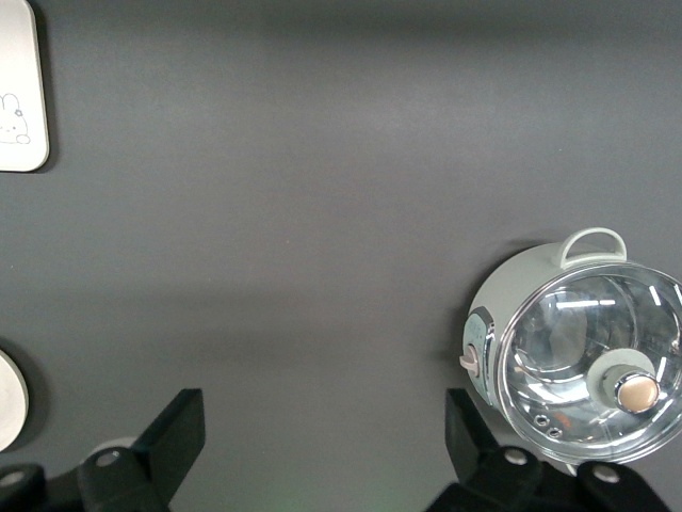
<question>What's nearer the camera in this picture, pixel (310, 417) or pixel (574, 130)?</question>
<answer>Pixel (574, 130).</answer>
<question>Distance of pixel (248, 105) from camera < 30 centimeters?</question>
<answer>Nope.</answer>
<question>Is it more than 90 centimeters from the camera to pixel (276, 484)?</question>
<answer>Nope.</answer>
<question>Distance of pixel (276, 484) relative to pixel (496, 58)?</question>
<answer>67.9 centimeters.</answer>
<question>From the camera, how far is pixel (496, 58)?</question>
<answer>51.2 centimeters.</answer>
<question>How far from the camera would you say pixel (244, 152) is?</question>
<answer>53.8 centimeters.</answer>
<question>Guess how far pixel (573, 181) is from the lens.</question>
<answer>53.9 centimeters.</answer>
